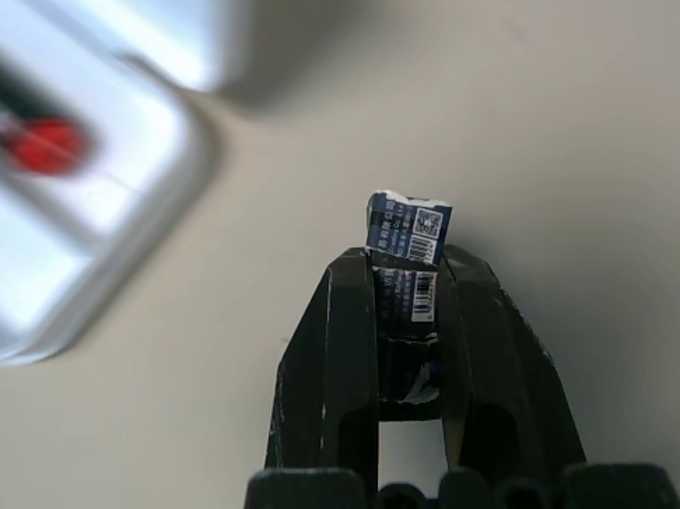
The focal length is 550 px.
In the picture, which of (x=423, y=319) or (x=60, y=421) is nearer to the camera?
(x=423, y=319)

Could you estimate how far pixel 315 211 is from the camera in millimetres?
152

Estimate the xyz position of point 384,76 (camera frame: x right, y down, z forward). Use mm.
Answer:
(13, -51, 156)

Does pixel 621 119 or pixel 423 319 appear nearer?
pixel 423 319

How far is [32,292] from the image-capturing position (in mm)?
150

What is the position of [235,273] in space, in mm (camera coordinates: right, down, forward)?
(-28, 5, 151)

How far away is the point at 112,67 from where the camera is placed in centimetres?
15.4

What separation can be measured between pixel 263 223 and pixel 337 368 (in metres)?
0.075

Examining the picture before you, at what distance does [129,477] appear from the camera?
14.6 cm

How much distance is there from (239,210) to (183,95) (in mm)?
38

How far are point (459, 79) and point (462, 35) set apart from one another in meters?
0.014

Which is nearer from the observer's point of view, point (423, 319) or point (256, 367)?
point (423, 319)

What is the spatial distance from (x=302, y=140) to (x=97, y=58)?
62 mm

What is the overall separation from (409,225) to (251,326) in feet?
0.185

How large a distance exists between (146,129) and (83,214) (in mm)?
29

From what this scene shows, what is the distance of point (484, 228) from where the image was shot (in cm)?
14.9

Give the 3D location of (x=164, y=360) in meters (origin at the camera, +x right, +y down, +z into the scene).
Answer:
(-0.047, 0.028, 0.150)

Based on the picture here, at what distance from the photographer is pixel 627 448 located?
0.460 ft

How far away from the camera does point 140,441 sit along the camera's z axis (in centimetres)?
14.7

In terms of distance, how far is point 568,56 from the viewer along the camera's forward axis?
0.154 m

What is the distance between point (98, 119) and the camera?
15.4cm
